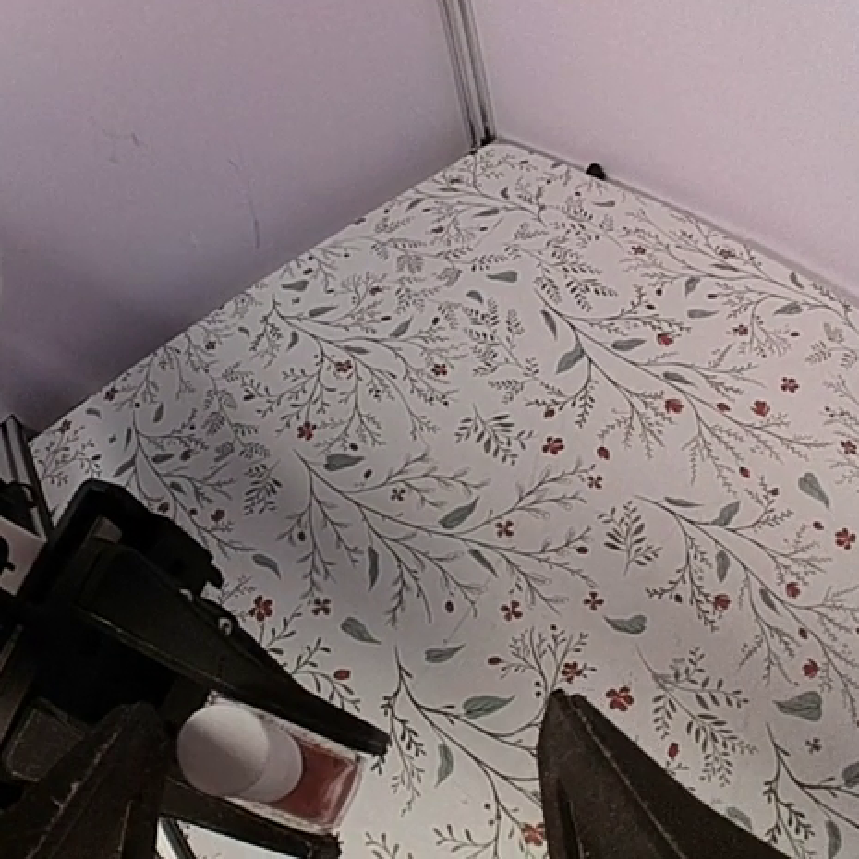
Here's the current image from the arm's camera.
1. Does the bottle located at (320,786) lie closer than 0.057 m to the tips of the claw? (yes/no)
Yes
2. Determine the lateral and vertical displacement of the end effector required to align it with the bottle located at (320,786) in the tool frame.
0.005 m to the left / 0.029 m down
